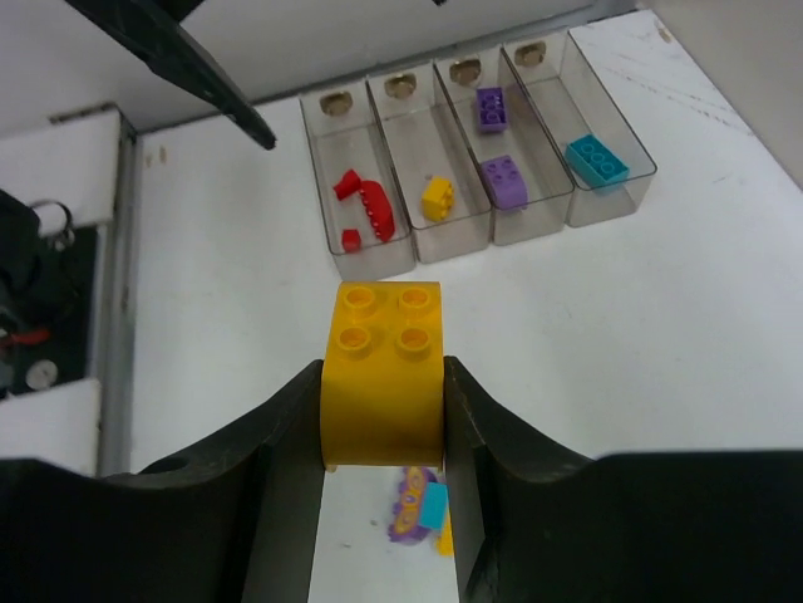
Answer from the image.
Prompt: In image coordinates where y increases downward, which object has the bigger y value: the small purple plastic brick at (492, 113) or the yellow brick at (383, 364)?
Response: the yellow brick

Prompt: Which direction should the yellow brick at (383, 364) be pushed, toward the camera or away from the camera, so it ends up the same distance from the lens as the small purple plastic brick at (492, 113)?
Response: away from the camera

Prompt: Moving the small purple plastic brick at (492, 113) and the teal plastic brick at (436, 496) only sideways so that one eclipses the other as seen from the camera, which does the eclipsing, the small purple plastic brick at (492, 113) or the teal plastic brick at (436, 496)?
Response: the teal plastic brick

